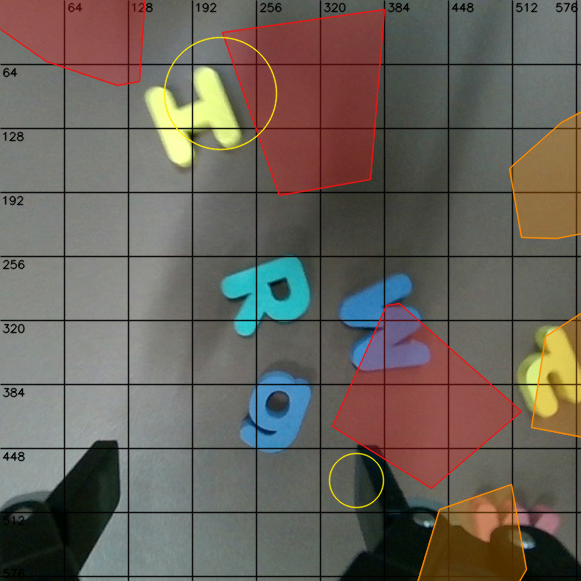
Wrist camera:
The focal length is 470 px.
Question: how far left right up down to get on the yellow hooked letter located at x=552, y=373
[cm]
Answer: Right by 13.2 cm, up by 2.6 cm

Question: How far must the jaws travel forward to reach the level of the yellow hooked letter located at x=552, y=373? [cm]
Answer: Around 3.7 cm

